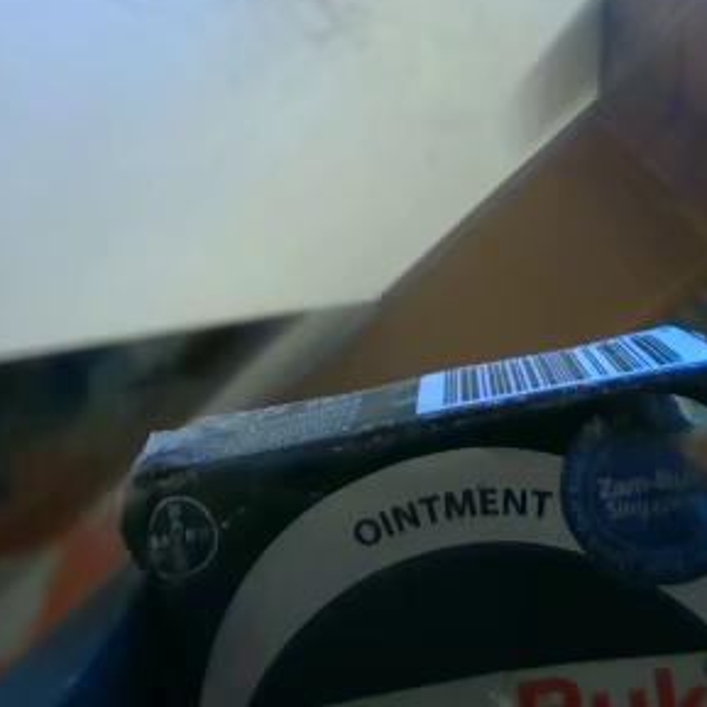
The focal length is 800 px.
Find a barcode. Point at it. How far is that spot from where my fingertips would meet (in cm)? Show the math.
Where the fingertips would meet: at (451, 554), depth ≈ 9.5 cm
Barcode: at (651, 351), depth ≈ 7.5 cm
Ahead = object depth - fingertip depth = 7.5 - 9.5 = -2.0 cm
Right of the fingertips ≈ 1.9 cm
Down from the fingertips ≈ -2.7 cm
Total distance = √(ahead² + right² + down²) = √((-2.0)² + 1.9² + (-2.7)²) = 3.9 cm
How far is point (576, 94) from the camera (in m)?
0.765
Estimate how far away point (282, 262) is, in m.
0.520
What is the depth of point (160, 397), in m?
0.946
